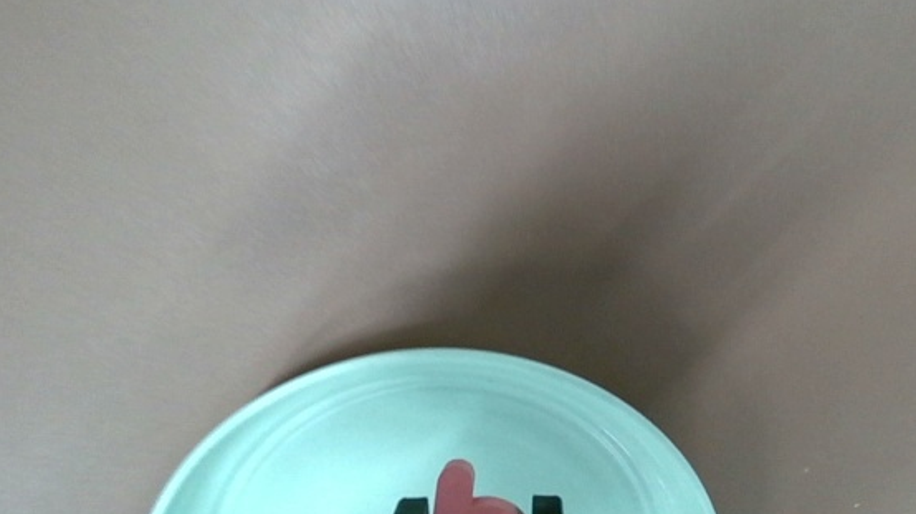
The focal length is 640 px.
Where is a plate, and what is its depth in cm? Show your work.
Position in the image: (286, 494)
Edges: (161, 496), (687, 465)
Size in the image = √((687 − 161)² + (496 − 465)²) = 527 px
Actual size ≈ 16.3 cm
Distance from the camera = focal length × actual size ÷ size in the image = 640 × 16.3 ÷ 527 = 19.8 cm
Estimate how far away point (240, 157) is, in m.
0.192
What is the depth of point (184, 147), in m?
0.189
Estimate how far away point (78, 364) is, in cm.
20.5
